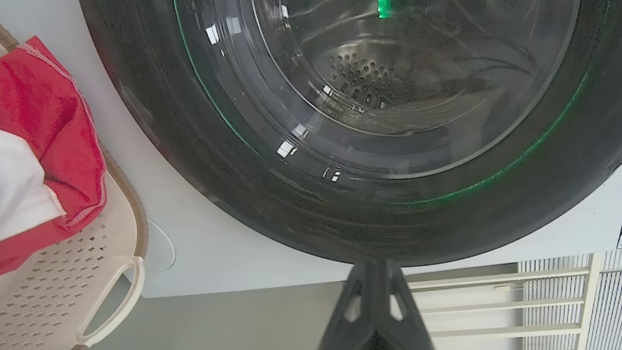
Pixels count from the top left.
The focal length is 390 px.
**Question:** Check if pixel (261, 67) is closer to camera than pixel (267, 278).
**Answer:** Yes.

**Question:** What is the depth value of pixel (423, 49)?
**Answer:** Around 35.1 cm.

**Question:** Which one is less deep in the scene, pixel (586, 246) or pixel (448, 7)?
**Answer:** Pixel (448, 7) is the nearer one.

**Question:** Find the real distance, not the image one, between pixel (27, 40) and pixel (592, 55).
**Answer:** That's roughly 46.8 cm.

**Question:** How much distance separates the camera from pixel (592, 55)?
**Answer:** The camera is 27.9 cm from pixel (592, 55).

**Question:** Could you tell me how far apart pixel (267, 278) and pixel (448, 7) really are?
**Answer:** approx 37.5 cm

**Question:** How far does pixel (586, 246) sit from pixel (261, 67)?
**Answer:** Approximately 40.0 cm.

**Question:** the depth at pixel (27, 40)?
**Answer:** Maybe 36.4 cm.

